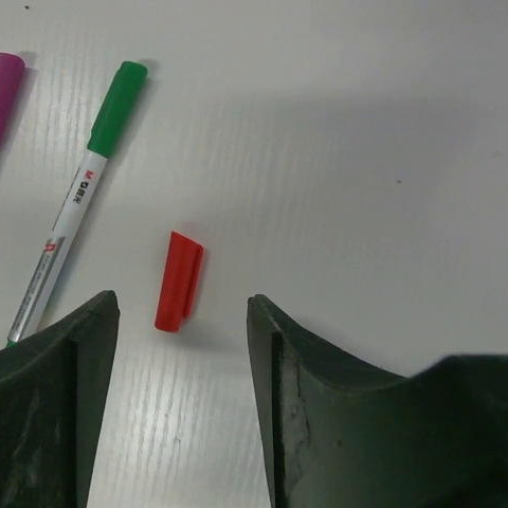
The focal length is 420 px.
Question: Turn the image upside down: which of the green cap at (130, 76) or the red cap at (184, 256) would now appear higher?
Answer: The red cap.

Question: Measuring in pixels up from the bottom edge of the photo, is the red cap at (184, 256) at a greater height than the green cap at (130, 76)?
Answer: No.

